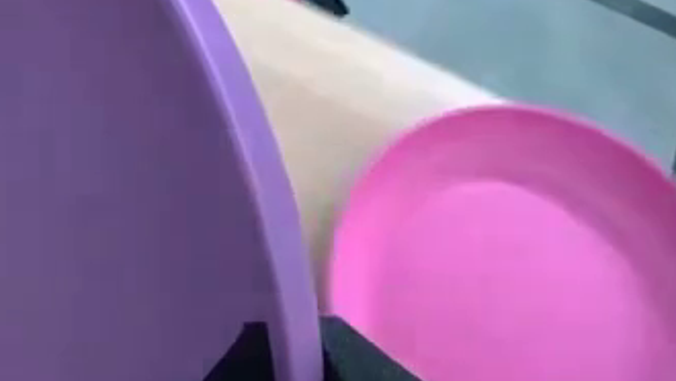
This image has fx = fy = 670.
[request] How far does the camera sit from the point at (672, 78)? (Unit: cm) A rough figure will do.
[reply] That's 189 cm.
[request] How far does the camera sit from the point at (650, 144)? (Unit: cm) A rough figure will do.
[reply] That's 178 cm.
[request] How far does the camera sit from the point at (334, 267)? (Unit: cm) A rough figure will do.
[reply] That's 29 cm.
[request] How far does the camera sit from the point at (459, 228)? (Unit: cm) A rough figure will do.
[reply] That's 33 cm.
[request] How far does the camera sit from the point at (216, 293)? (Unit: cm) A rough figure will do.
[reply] That's 11 cm.
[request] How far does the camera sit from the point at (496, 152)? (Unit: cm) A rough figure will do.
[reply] That's 34 cm.
